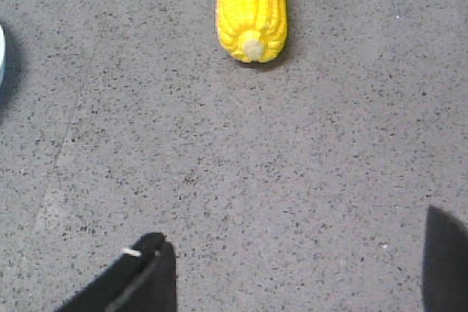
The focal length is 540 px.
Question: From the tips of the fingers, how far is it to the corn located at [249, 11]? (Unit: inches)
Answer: Approximately 10.6in.

